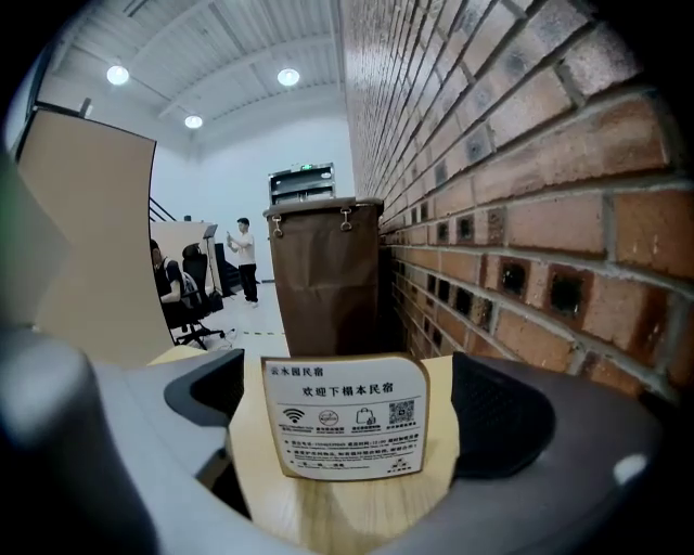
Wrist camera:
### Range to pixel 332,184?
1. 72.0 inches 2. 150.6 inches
2.

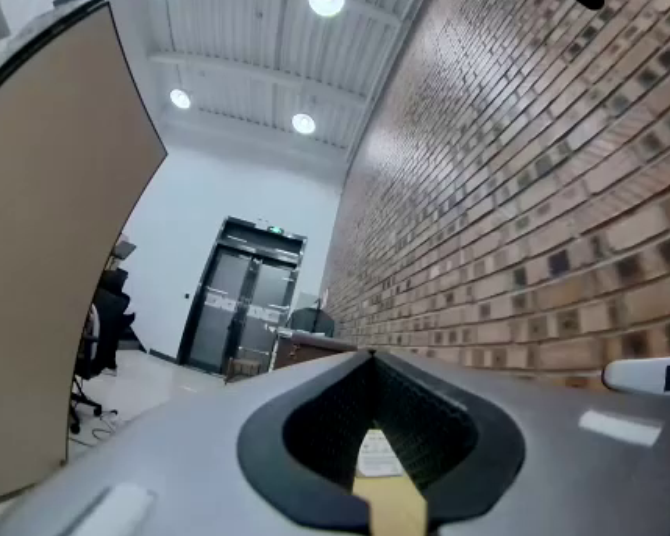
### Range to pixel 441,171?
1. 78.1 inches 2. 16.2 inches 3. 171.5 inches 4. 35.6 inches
4.

